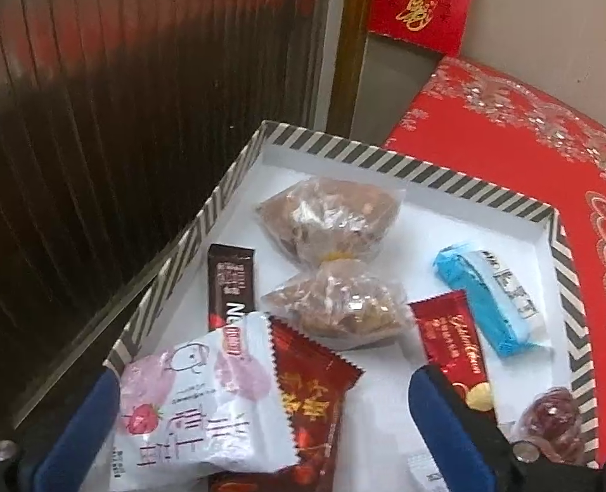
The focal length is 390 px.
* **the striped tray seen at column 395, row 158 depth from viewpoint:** 0.25 meters
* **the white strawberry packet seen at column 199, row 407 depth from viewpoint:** 0.13 meters
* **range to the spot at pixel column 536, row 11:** 0.49 meters
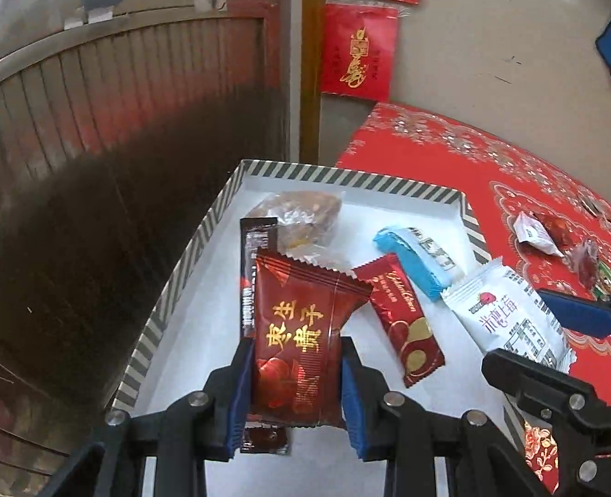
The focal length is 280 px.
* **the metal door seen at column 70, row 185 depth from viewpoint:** 0.20 meters
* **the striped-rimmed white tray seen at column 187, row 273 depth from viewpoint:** 0.18 meters
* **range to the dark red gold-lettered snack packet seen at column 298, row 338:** 0.10 meters
